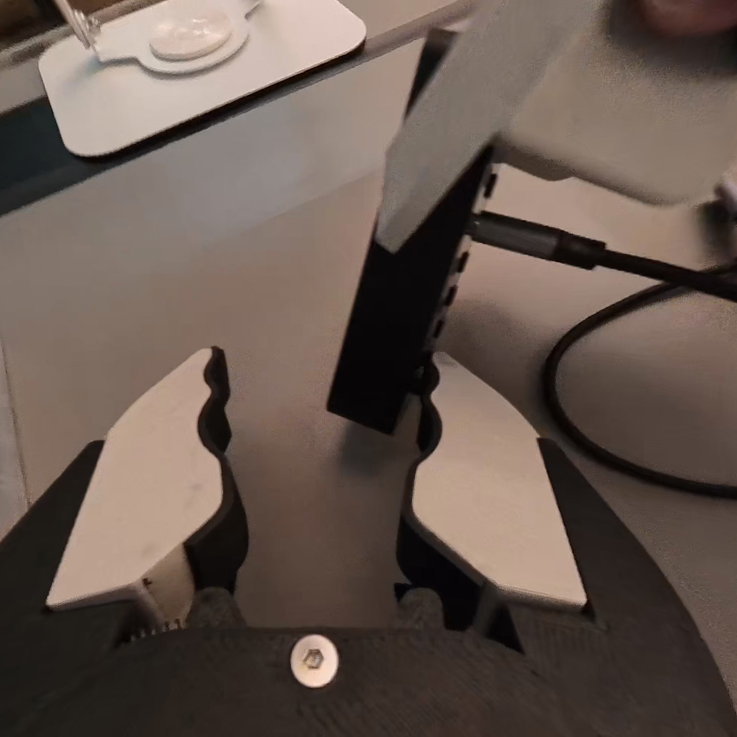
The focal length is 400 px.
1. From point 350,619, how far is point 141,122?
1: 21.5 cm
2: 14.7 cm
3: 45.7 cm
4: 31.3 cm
4: 31.3 cm
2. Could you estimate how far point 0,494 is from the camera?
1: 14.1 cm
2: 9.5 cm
1: 14.1 cm
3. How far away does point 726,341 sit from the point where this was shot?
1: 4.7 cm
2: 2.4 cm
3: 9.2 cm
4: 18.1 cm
4: 18.1 cm
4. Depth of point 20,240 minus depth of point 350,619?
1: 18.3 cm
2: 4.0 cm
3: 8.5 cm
3: 8.5 cm
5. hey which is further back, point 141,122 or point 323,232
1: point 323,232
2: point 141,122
2: point 141,122
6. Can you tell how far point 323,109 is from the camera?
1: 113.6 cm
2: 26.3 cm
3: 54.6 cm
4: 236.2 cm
2: 26.3 cm
